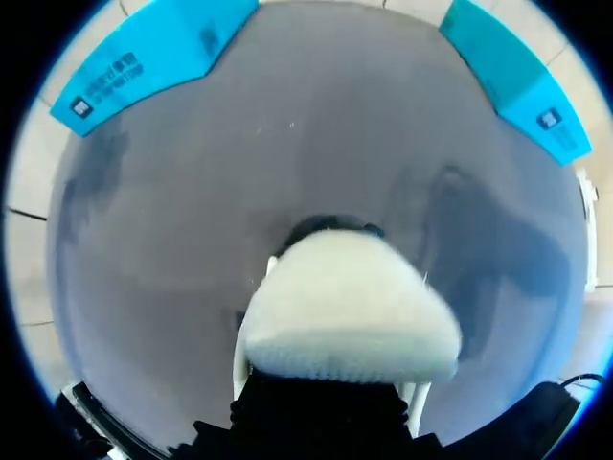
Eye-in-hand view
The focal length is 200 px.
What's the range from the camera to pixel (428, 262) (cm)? 14.4 centimeters
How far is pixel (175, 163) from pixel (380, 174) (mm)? 183 millimeters
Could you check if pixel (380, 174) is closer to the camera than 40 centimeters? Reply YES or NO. YES
